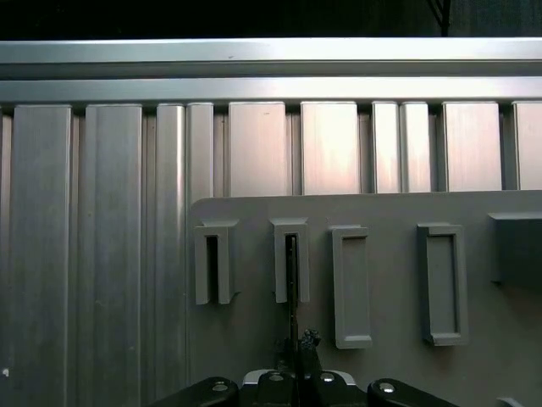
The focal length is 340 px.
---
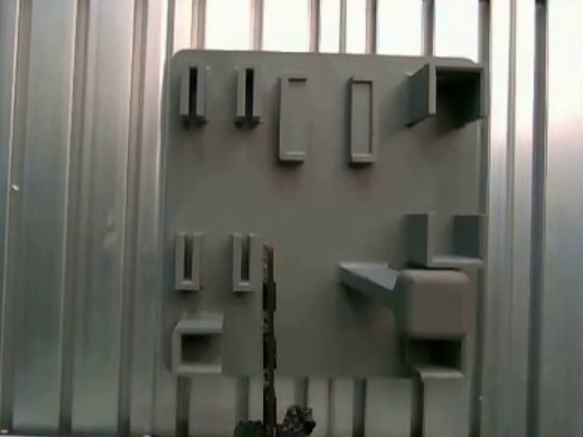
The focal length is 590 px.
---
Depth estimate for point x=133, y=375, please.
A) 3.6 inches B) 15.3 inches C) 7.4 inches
B) 15.3 inches
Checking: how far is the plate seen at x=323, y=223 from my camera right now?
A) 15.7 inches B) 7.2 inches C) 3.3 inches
A) 15.7 inches
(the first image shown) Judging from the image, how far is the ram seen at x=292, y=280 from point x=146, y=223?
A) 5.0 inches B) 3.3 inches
B) 3.3 inches
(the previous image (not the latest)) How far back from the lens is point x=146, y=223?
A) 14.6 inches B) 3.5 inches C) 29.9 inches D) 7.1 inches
D) 7.1 inches
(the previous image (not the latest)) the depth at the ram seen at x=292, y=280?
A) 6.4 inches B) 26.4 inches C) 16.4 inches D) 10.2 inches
A) 6.4 inches
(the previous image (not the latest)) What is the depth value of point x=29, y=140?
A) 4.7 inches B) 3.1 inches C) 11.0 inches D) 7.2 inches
D) 7.2 inches
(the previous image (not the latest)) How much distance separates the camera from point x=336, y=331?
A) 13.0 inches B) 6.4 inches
B) 6.4 inches
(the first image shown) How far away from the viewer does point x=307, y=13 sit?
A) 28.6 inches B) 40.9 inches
B) 40.9 inches
